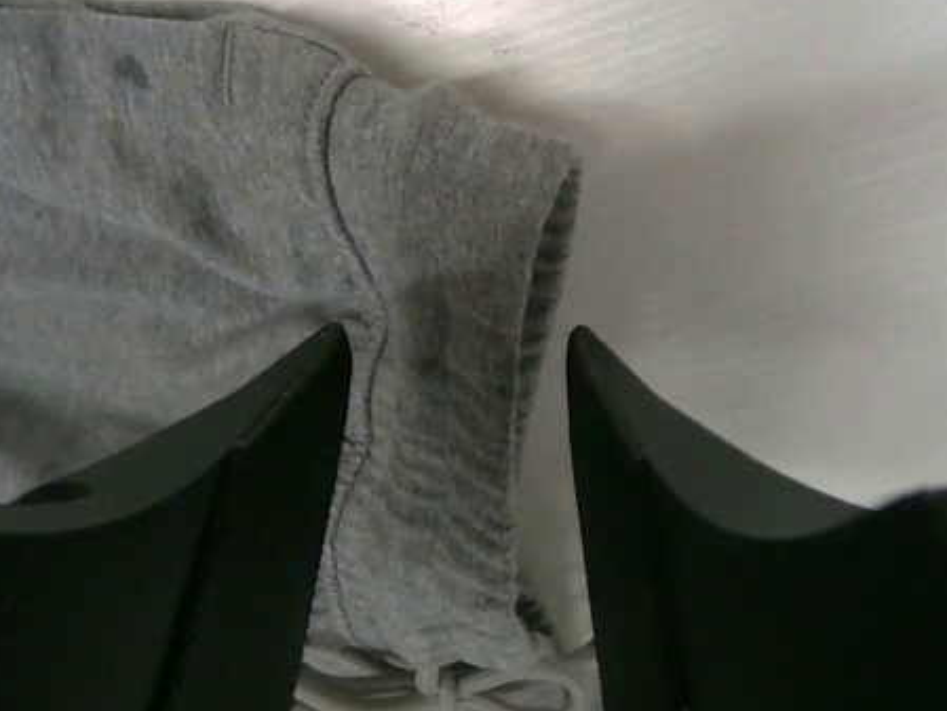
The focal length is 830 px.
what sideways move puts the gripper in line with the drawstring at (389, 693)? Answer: Left 2.2 cm.
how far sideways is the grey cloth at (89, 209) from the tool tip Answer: Left 8.6 cm.
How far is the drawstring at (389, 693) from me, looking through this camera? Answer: ~23.2 cm.
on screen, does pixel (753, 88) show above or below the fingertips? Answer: Above.
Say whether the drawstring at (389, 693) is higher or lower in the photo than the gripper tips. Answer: Lower.
